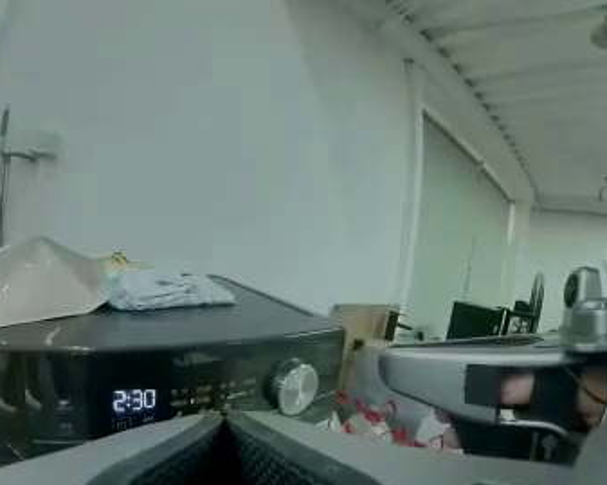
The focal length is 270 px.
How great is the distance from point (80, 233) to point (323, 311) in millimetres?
1168

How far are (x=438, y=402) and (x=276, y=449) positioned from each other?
0.089 m

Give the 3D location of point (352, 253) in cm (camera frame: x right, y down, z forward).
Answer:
(26.5, 5.6, 153.2)

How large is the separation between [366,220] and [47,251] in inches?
60.42

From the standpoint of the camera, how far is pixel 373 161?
1622 millimetres

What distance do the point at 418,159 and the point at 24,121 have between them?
214.7 cm

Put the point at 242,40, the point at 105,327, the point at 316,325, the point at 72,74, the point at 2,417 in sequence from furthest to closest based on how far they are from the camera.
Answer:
the point at 242,40 → the point at 72,74 → the point at 316,325 → the point at 105,327 → the point at 2,417

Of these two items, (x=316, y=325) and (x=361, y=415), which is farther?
(x=361, y=415)

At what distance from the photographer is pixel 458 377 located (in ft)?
0.377

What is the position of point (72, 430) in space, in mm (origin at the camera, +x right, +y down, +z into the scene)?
(-188, 161, 141)

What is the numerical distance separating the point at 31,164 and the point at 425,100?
2.590 meters

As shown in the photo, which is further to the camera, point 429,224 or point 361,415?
point 429,224

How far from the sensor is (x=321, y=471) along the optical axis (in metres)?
0.060

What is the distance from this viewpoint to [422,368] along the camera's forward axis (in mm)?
127

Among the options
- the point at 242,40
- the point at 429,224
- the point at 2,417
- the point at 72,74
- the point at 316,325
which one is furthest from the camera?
the point at 429,224

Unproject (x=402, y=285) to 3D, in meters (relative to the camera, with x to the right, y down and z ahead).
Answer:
(0.686, 0.281, 1.907)

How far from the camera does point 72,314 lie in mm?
217

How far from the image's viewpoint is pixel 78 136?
657 mm

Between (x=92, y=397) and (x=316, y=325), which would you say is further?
(x=316, y=325)

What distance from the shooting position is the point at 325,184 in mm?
1365

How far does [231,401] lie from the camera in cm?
24.5

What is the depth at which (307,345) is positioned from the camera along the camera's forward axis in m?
0.320

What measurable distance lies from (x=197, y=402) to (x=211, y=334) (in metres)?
0.072
